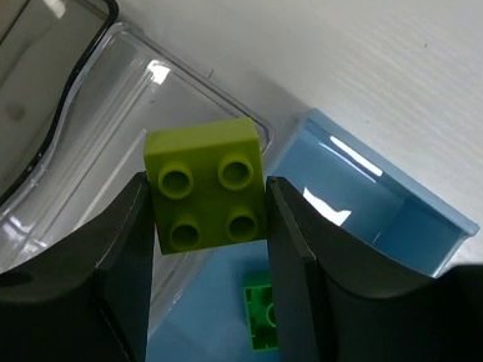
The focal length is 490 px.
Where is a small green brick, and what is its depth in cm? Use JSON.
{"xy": [202, 169], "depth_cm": 13.7}
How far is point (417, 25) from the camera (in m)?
0.250
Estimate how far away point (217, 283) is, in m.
0.254
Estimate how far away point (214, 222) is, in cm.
14.2
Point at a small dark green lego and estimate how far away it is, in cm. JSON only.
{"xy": [257, 288], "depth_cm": 24.2}
